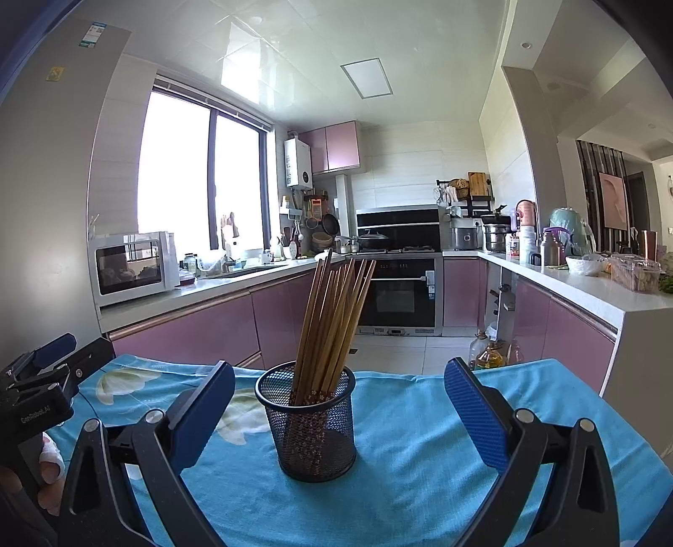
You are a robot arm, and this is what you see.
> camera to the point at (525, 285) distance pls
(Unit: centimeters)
~91.5 cm
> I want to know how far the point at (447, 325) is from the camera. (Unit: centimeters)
~227.2 cm
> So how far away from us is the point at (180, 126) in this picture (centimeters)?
~133.0 cm
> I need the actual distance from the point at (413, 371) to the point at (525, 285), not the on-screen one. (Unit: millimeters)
~1085 mm
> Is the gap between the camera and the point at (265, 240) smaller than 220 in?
Yes
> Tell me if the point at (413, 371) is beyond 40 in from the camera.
Yes
